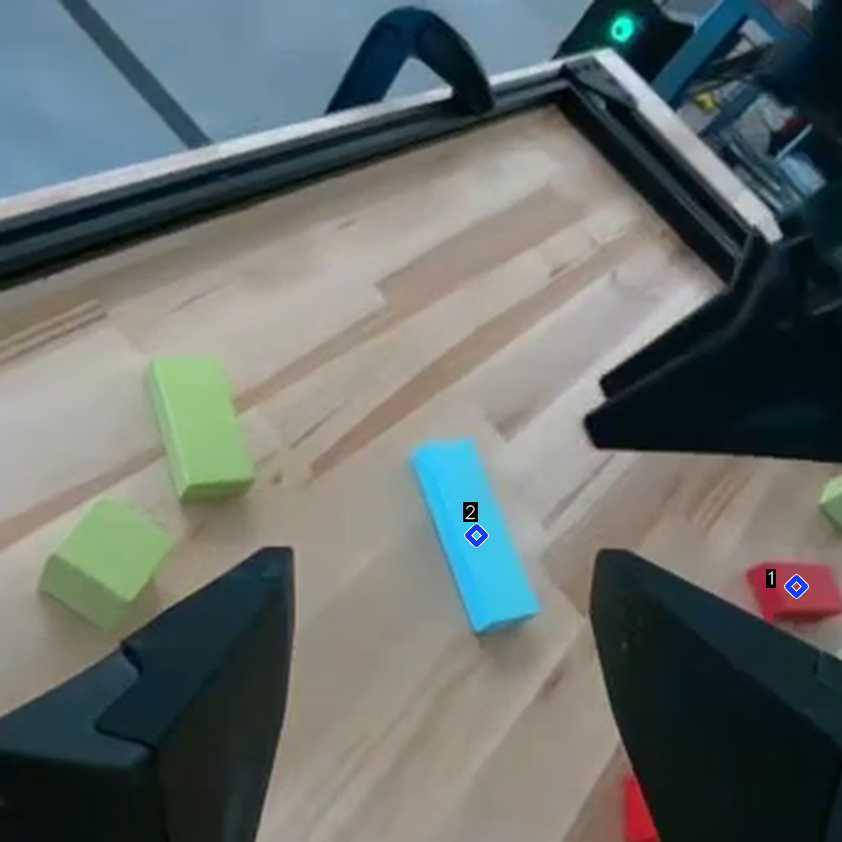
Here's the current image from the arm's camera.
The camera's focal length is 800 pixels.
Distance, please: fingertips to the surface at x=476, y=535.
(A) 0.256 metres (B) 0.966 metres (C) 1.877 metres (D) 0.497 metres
A
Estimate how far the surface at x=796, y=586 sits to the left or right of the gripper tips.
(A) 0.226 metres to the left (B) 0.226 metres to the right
B
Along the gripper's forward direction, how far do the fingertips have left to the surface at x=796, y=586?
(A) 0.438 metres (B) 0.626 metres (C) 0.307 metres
C
